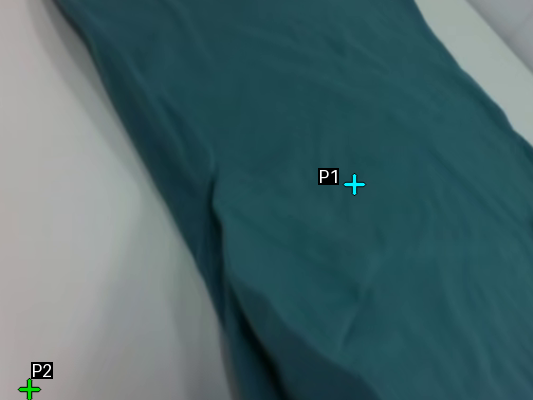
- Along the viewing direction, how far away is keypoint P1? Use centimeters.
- ~43.0 cm
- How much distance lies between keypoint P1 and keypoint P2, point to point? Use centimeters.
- ~26.1 cm
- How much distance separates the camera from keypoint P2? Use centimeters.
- ~22.1 cm
